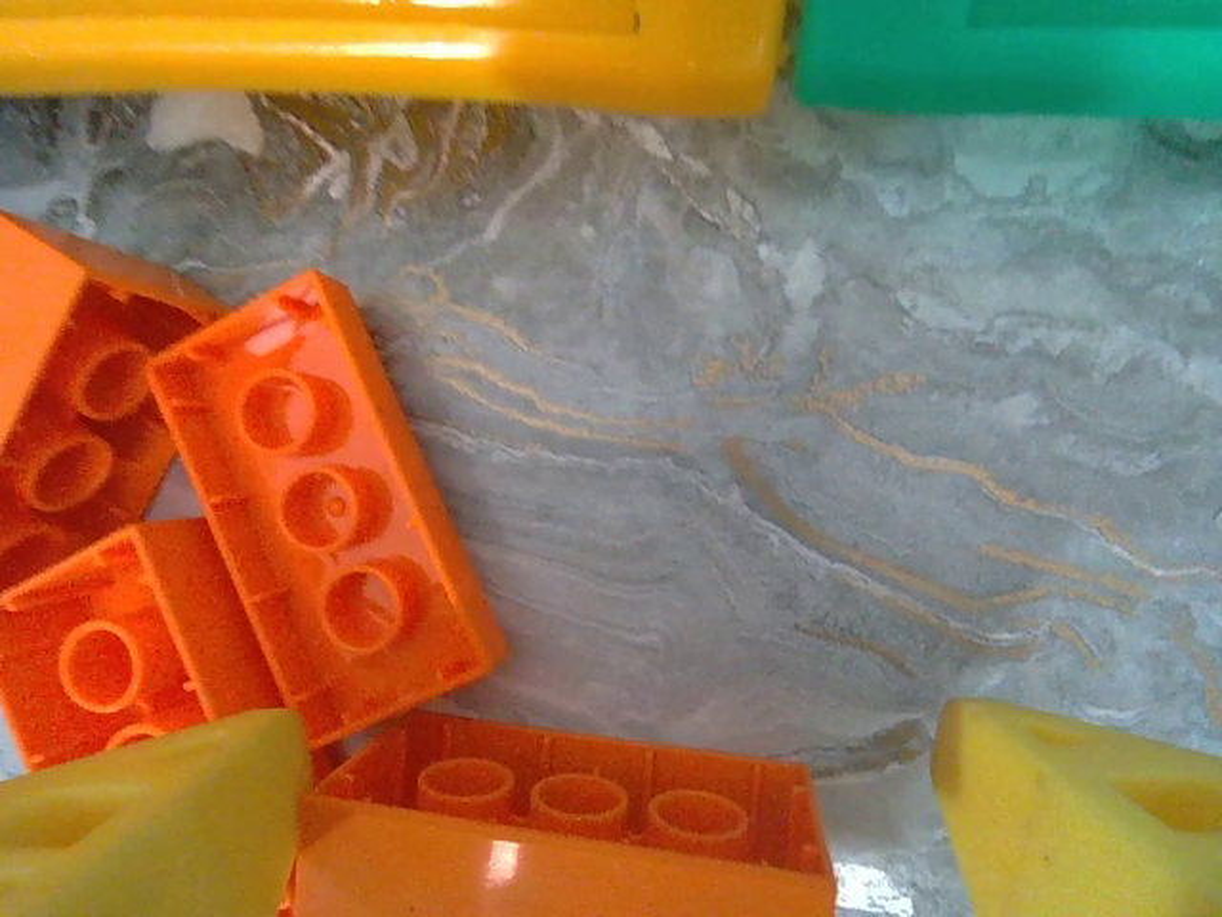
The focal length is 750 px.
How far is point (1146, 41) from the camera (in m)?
0.071
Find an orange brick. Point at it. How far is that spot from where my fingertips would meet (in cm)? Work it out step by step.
Where the fingertips would meet: at (622, 741), depth ≈ 9.3 cm
Orange brick: at (358, 587), depth ≈ 11.2 cm
Ahead = object depth - fingertip depth = 11.2 - 9.3 = 1.9 cm
Right of the fingertips ≈ -3.9 cm
Down from the fingertips ≈ -1.6 cm
Straight-line distance = √(ahead² + right² + down²) = √(1.9² + (-3.9)² + (-1.6)²) = 4.6 cm
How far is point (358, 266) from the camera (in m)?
0.122
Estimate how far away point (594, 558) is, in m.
0.116
